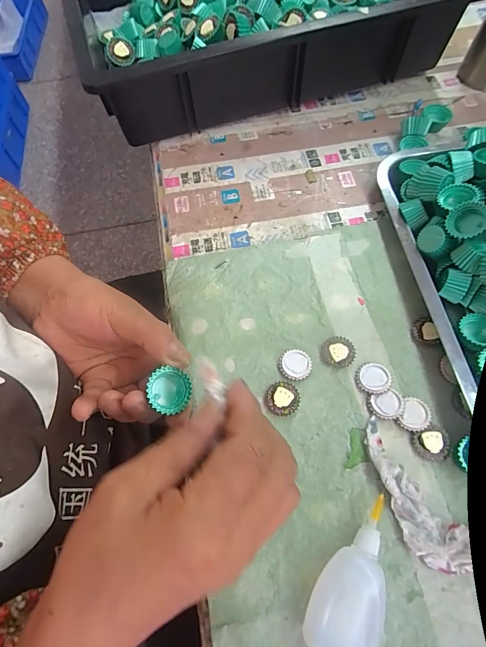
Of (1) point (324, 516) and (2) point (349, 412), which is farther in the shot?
(2) point (349, 412)

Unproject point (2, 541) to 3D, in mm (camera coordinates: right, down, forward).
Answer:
(-130, 118, 185)

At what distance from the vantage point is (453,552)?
24.0 cm

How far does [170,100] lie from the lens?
1.187 ft

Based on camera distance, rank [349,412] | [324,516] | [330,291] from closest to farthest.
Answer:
[324,516] → [349,412] → [330,291]

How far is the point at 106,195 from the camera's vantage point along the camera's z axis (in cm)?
140.4

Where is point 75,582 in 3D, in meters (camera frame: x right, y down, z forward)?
(-0.071, 0.110, 0.145)

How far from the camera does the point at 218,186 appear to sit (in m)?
0.39

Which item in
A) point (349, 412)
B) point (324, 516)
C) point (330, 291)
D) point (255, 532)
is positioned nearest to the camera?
point (255, 532)

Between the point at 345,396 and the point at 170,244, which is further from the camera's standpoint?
the point at 170,244

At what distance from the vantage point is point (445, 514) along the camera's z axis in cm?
25.5

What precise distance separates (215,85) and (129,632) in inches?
17.18

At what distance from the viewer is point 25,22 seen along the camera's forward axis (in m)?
1.90

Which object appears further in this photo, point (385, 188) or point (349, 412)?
point (385, 188)

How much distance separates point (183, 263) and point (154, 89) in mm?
178

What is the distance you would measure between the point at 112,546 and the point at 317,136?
1.470 feet

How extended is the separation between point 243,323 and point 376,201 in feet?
0.67

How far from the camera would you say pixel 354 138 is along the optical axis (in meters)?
0.41

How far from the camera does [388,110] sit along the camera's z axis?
0.43 m

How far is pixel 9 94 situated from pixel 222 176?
65.99 inches

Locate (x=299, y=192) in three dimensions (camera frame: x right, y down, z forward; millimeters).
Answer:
(63, -146, 382)

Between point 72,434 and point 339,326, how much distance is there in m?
0.24

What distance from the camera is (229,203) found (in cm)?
37.7
